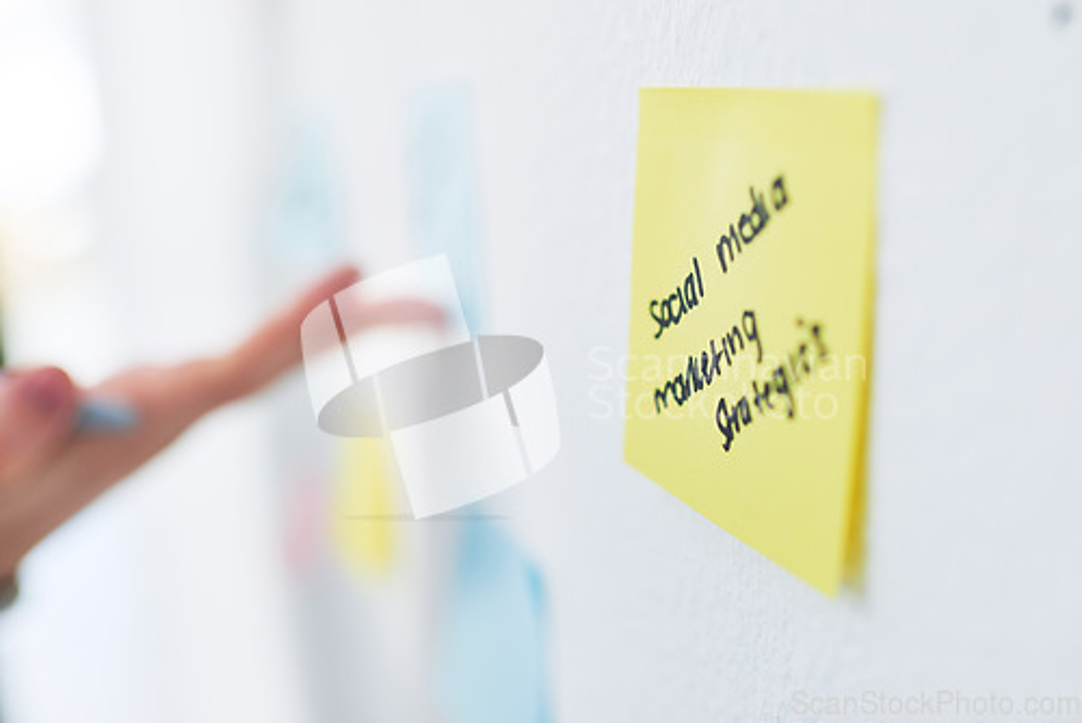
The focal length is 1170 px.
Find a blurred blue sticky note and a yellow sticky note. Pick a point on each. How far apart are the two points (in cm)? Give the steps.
Blurred blue sticky note: pixel (446, 187), depth ~ 33.6 cm
Yellow sticky note: pixel (754, 314), depth ~ 19.2 cm
Gap across the image ~ 7.5 cm
Depth gap = 33.6 - 19.2 = 14.4 cm
Distance = sqrt(gap across the image**2 + depth gap**2) = sqrt(7.5**2 + 14.4**2) = 16.2 cm
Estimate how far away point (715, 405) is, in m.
0.206
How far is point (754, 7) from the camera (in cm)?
19.0
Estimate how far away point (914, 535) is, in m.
0.173
